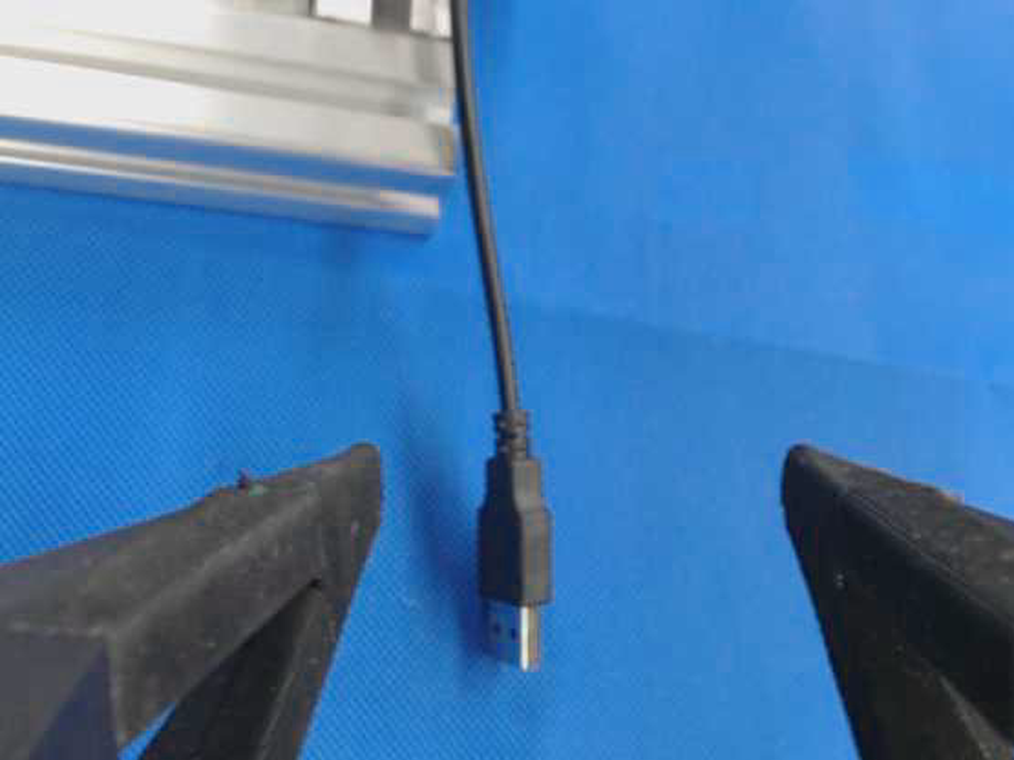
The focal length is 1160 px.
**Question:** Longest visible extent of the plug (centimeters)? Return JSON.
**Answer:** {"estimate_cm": 4.6}

